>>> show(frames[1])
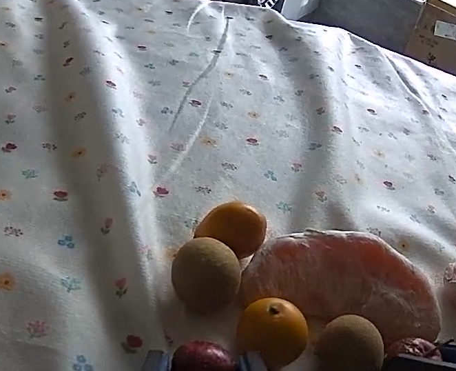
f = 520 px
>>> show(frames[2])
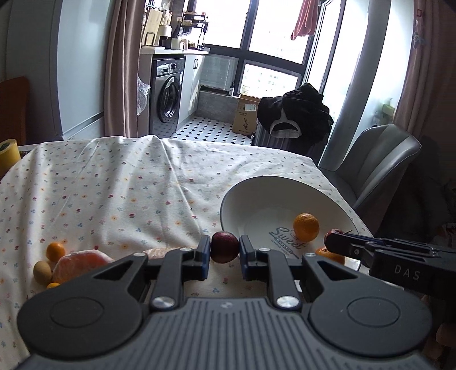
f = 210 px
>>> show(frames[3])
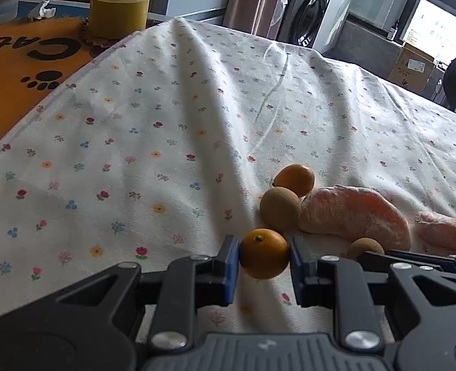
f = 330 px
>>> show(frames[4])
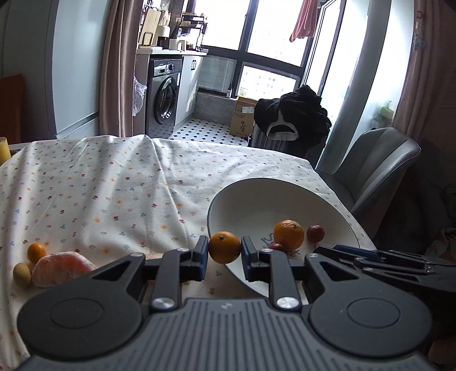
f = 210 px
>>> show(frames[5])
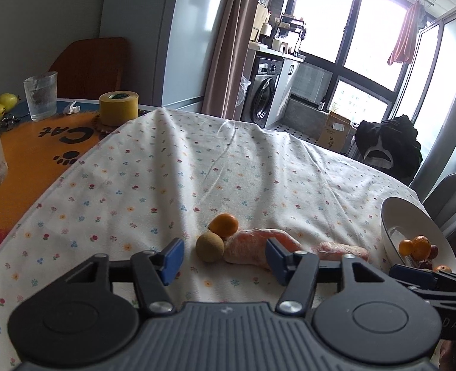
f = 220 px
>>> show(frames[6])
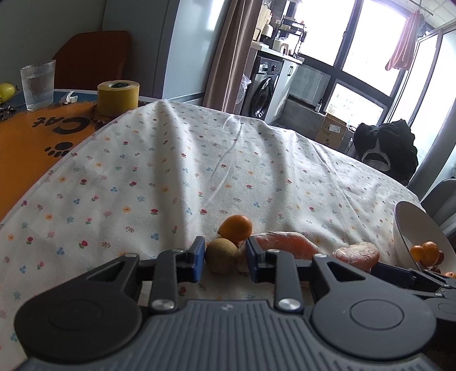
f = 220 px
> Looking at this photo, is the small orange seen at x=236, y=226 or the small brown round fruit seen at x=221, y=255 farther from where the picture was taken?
small orange
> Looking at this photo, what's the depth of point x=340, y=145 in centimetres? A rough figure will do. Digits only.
226
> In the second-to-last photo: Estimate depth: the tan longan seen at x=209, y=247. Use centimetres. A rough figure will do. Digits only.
19
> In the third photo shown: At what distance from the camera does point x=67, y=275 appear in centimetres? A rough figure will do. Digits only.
16
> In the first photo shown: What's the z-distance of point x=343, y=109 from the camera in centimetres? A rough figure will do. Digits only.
34
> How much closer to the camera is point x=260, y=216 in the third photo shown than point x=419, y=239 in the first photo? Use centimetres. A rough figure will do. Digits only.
5
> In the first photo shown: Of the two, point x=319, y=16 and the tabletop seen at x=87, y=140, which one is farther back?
point x=319, y=16
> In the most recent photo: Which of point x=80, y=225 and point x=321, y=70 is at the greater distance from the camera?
point x=321, y=70
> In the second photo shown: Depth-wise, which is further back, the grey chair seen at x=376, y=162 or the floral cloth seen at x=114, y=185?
grey chair
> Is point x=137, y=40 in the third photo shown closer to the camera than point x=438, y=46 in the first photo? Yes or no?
Yes
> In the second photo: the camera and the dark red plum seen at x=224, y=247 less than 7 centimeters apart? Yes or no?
No
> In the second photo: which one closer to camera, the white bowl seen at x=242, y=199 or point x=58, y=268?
point x=58, y=268
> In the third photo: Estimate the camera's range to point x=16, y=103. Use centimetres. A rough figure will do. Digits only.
25
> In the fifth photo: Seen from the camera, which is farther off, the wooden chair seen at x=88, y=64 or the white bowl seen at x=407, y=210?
wooden chair
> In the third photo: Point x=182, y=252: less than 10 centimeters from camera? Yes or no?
No
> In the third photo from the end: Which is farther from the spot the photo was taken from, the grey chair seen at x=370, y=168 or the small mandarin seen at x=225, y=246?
grey chair
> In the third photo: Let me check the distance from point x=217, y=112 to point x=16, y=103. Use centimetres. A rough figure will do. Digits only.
19
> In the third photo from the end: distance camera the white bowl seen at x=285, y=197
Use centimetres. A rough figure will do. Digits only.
32
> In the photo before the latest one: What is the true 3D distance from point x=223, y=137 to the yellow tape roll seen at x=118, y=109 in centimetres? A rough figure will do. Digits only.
21
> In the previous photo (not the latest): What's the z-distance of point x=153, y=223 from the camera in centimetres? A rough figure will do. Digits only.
22
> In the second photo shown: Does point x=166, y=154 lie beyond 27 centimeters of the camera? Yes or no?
Yes
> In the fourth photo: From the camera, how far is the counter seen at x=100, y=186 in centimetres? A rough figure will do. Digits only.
28
